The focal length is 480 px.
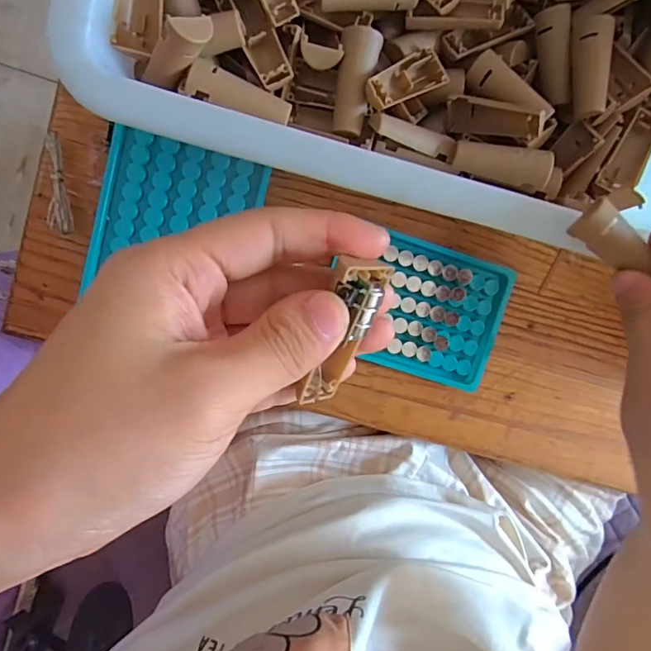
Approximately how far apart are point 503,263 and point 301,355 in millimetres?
269

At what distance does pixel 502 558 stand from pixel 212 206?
337 millimetres

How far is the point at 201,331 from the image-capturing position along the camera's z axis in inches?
5.01

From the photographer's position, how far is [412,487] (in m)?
0.372

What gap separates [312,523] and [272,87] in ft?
0.905

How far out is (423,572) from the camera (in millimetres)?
303

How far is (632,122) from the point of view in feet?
0.864

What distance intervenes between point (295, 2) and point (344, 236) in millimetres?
165

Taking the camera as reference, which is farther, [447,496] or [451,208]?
[447,496]

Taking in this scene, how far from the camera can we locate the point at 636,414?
205 mm

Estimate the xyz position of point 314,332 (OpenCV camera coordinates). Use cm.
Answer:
(-0.3, 0.2, 13.0)

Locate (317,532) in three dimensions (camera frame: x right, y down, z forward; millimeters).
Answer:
(-5, 142, 327)

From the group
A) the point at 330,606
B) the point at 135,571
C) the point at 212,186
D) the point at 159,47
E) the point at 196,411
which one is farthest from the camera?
the point at 135,571

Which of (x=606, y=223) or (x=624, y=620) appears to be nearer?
(x=606, y=223)

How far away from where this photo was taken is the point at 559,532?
1.327 ft

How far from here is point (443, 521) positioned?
1.152 feet

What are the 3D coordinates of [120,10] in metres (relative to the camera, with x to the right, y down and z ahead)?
(-0.091, -0.140, 0.211)

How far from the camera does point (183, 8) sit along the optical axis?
0.229m

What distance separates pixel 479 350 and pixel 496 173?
0.144m

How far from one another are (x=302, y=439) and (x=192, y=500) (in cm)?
10.2

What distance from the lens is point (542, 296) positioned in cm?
36.3

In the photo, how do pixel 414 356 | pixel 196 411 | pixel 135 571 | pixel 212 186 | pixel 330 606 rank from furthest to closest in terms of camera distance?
1. pixel 135 571
2. pixel 414 356
3. pixel 212 186
4. pixel 330 606
5. pixel 196 411

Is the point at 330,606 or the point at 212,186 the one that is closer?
the point at 330,606
